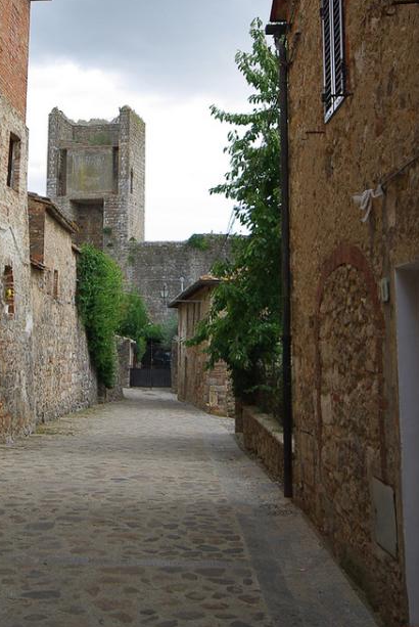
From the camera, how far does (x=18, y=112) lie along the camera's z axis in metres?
16.8

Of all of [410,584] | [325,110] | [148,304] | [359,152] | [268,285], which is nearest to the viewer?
[410,584]

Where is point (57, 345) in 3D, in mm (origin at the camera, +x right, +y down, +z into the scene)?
(-3423, 695, 21602)

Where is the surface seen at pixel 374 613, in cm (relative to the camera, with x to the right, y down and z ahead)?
(93, 169, 584)

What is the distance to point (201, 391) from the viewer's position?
93.9 ft

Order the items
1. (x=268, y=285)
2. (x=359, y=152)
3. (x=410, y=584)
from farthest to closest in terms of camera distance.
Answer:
(x=268, y=285)
(x=359, y=152)
(x=410, y=584)

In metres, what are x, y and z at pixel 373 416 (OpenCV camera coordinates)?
(0.98, 0.60, 5.99)

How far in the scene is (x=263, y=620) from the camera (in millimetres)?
5731

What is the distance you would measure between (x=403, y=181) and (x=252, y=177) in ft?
30.7

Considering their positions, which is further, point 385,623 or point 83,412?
point 83,412

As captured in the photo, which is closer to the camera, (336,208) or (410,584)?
(410,584)

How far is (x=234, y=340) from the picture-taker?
606 inches

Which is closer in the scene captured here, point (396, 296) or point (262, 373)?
point (396, 296)

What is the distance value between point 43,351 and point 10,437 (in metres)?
4.42

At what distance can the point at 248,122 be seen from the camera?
47.9 ft

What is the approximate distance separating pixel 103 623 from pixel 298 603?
126 centimetres

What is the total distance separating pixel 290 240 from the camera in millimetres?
10018

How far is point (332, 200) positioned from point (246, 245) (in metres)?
6.75

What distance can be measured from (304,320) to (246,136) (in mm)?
6049

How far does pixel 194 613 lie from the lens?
19.1ft

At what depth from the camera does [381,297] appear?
222 inches

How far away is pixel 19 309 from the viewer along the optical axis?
1652cm

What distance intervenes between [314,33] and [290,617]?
4.92 meters
